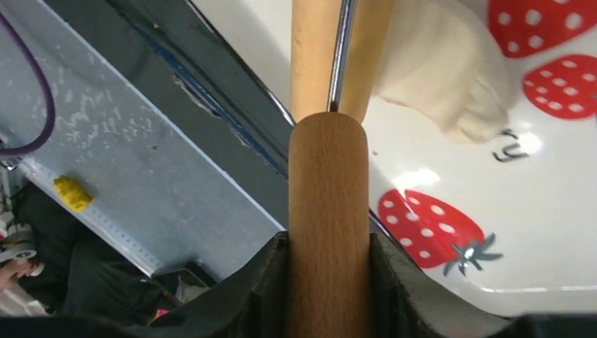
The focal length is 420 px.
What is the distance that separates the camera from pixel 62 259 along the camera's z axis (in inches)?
31.46

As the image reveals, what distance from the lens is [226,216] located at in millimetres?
424

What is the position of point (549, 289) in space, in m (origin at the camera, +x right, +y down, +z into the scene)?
(0.166, 0.080, 0.261)

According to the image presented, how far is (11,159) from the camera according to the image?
1.991 feet

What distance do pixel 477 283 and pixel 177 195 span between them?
306mm

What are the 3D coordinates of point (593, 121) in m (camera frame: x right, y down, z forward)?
(0.132, -0.021, 0.178)

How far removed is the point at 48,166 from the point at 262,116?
1.424 ft

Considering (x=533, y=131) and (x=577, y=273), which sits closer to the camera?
(x=533, y=131)

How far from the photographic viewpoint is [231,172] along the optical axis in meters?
0.362

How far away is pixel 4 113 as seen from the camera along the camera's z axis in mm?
544

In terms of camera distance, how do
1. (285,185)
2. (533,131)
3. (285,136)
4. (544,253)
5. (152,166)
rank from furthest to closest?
(152,166)
(285,185)
(285,136)
(544,253)
(533,131)

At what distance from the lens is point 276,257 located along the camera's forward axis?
0.366 ft

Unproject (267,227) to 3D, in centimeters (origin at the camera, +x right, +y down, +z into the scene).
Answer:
(-2.8, 5.6, 39.8)

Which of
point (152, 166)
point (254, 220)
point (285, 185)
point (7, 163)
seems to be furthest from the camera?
point (7, 163)

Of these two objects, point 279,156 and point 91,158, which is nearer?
point 279,156

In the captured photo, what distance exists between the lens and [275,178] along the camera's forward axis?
1.095ft

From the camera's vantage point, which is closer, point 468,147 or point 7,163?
point 468,147

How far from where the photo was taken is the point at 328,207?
13.1cm

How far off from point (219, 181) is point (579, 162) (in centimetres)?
28.2

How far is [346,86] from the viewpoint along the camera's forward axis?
17.9cm

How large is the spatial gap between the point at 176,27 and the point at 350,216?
208 mm

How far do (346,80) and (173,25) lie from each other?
6.18 inches
